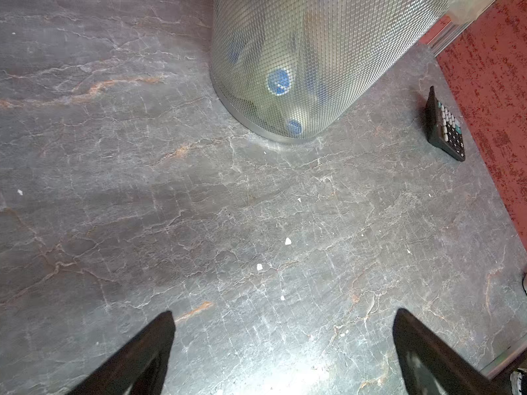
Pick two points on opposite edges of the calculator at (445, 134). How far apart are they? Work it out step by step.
Real size ≈ 14.6 cm
Edge pixels: (425, 106), (464, 160)
Size in the image = √((464 − 425)² + (160 − 106)²) = 67 px
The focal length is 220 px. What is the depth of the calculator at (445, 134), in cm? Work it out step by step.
Distance = focal length × real size / size in the image = 220 × 14.6 / 67 = 47.9 cm
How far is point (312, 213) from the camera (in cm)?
31.6
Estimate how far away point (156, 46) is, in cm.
30.4
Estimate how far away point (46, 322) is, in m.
0.181
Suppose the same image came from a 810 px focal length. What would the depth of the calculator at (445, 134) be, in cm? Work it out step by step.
Distance = focal length × real size / size in the image = 810 × 14.6 / 67 = 176.5 cm
